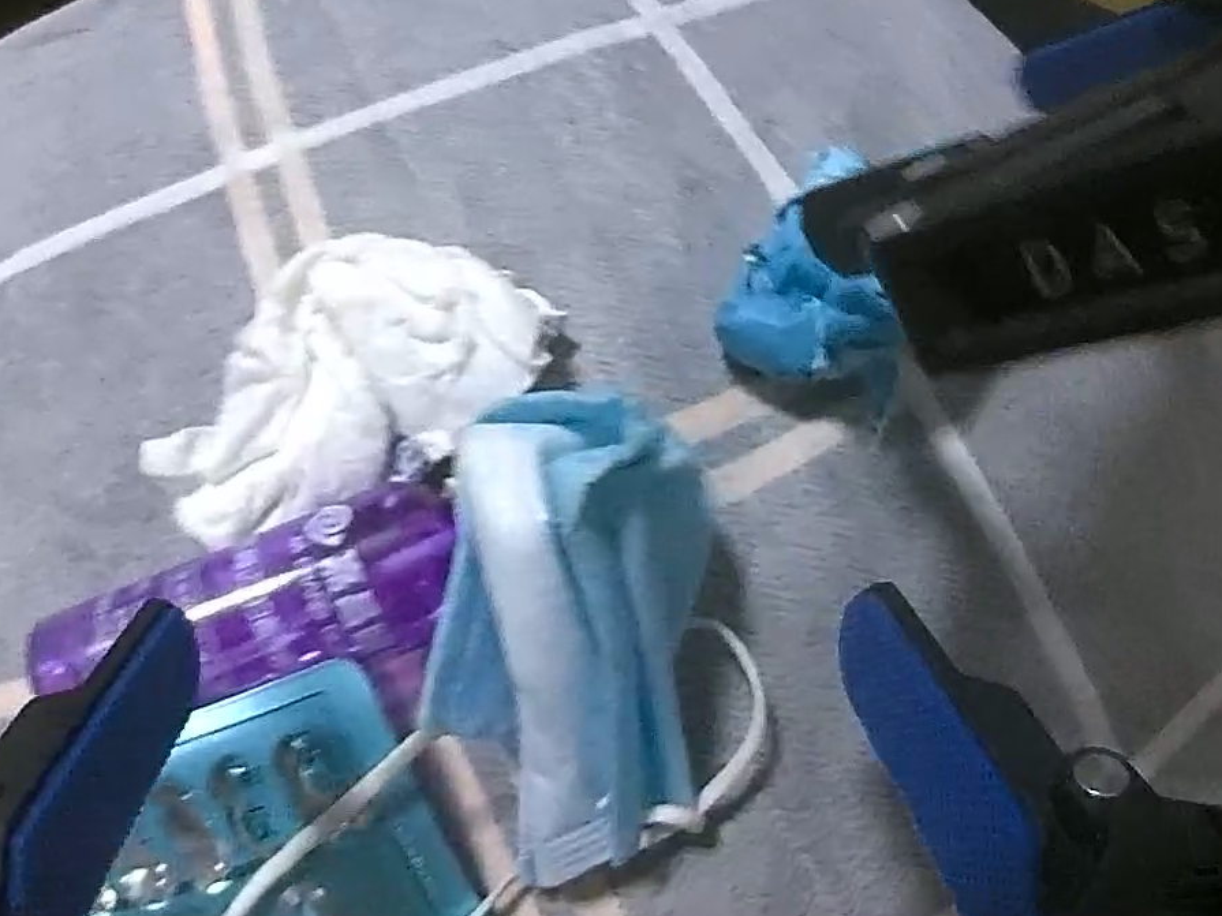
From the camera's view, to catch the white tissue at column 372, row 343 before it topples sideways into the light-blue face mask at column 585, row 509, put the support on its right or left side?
Right.
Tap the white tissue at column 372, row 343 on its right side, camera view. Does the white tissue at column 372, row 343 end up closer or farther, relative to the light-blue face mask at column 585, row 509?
Farther.
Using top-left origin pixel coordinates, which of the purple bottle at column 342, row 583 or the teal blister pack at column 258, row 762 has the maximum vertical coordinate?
The teal blister pack.
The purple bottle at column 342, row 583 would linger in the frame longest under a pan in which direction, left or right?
Left.
